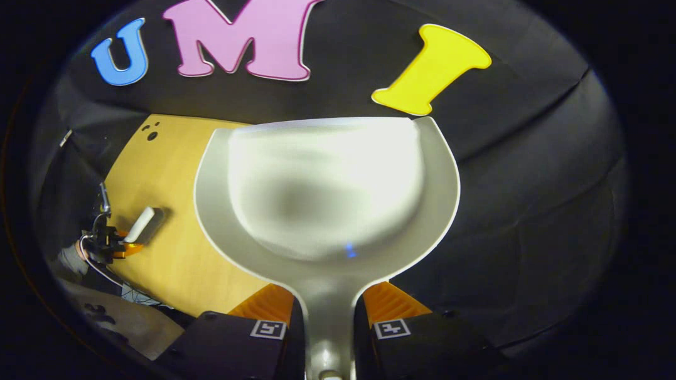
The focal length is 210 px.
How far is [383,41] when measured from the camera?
25.0cm

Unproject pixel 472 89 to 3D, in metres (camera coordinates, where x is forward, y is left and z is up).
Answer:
(0.309, -0.296, 0.241)

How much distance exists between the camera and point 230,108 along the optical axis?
515 millimetres

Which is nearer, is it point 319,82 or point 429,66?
point 429,66

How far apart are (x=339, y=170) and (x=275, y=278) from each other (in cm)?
10.6

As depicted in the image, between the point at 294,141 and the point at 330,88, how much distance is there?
12.84 inches

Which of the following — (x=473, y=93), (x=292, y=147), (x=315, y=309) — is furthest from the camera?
(x=473, y=93)

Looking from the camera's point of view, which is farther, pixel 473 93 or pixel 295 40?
pixel 473 93

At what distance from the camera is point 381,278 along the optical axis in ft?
0.358

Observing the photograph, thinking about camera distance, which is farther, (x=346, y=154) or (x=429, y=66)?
(x=429, y=66)

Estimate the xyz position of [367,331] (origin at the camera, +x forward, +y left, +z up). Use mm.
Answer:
(70, -15, -75)

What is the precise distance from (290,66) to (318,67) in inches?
2.37

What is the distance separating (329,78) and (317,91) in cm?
5.9

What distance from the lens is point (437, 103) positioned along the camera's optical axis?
1.284 ft

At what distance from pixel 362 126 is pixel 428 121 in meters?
0.060

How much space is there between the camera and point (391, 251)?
134mm

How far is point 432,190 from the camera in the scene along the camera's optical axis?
0.472ft

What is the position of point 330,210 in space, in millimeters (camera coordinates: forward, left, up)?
(157, 6, -18)

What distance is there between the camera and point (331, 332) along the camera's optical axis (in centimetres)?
7.9

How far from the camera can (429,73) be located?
0.302 m

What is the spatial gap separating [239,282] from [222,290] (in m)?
0.058

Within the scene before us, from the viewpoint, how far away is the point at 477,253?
1.772 feet

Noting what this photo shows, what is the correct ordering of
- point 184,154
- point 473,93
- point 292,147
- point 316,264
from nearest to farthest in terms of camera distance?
point 316,264
point 292,147
point 473,93
point 184,154
